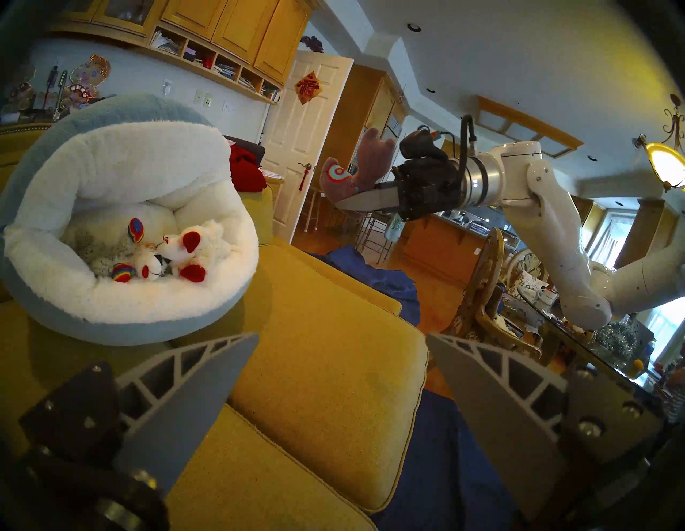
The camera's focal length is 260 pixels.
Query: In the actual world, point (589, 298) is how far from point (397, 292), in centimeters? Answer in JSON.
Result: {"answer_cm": 233.7}
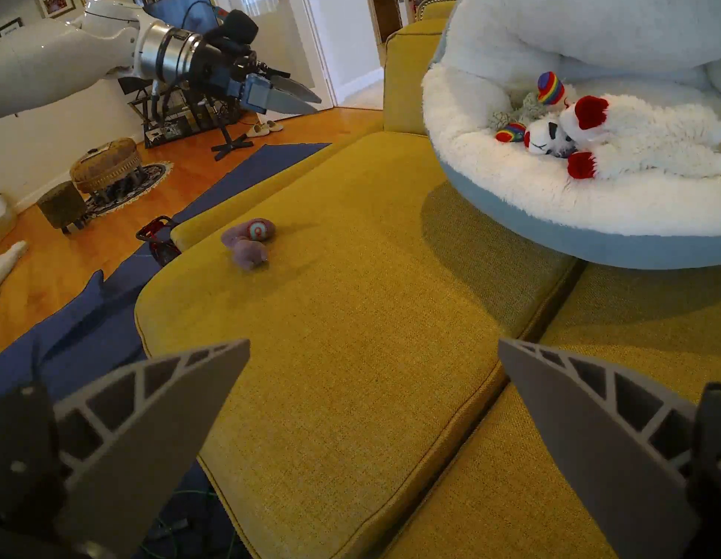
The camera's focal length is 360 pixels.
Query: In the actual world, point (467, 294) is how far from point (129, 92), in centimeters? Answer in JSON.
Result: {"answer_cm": 502.4}
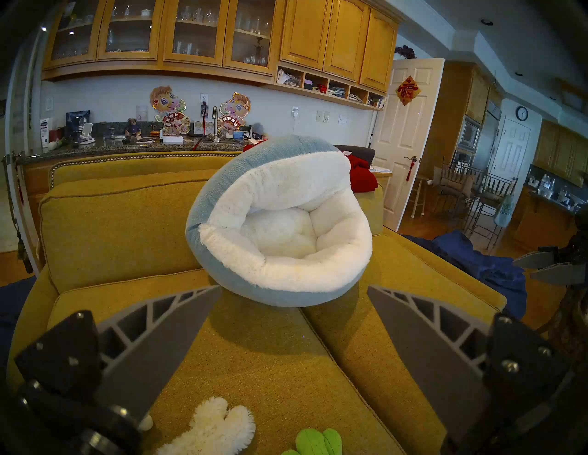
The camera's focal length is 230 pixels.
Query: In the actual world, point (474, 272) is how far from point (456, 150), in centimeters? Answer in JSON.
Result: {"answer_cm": 199.1}
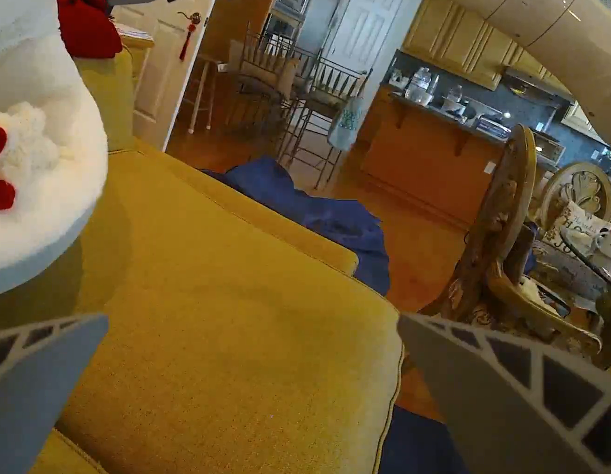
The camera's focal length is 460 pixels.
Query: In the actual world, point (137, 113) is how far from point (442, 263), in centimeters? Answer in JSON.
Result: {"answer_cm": 237.9}
